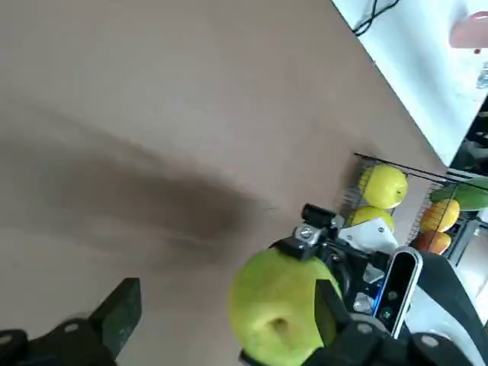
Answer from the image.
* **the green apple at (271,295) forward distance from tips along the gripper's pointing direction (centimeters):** 9
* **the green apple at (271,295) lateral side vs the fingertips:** right
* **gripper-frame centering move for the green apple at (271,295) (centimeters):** 3 to the right and 5 down
